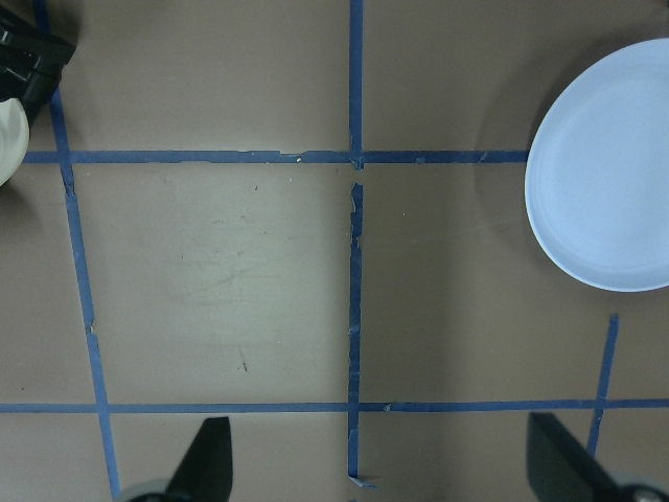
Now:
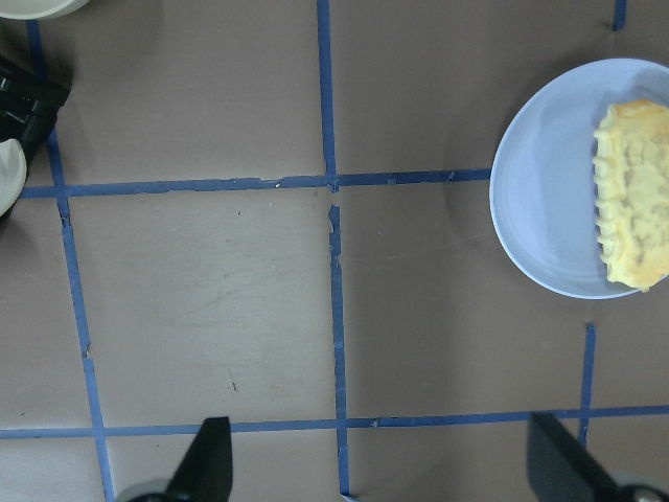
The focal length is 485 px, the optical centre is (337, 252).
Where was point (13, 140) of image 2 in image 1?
[13, 100]
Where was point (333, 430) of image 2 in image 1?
[345, 413]
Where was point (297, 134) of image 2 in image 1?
[322, 105]
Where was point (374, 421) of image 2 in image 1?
[387, 406]
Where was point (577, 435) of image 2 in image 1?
[590, 427]
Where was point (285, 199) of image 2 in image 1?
[306, 174]
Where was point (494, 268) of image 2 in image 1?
[521, 255]
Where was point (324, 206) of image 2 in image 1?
[347, 184]
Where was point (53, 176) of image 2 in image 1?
[57, 140]
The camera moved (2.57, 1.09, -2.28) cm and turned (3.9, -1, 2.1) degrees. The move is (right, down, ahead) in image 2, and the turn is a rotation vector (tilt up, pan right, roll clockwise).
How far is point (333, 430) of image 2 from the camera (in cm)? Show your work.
Match in image 1: (345, 413)
Lens distortion: small
With the camera's turn undone = (345, 413) rotated by (-3.9, 1, -2.1) degrees = (360, 450)
Shift in x = 360 − 333 = 27 px
Pixels from centre = 360 − 337 = 23 px
Depth = (focal length × move right − pixels from centre × move ahead) ÷ shift = (485 × 2.57 − 23 × (-2.28)) ÷ 27 = (1246.45 − (-52.44)) ÷ 27 = 1298.89 ÷ 27 = 48.1 cm
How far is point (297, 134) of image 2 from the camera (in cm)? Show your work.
Match in image 1: (322, 105)
Lens distortion: small
With the camera's turn undone = (322, 105) rotated by (-3.9, 1, -2.1) degrees = (326, 141)
Shift in x = 326 − 297 = 29 px
Pixels from centre = 326 − 337 = -11 px
Depth = (focal length × move right − pixels from centre × move ahead) ÷ shift = (485 × 2.57 − (-11) × (-2.28)) ÷ 29 = (1246.45 − 25.08) ÷ 29 = 1221.37 ÷ 29 = 42.1 cm
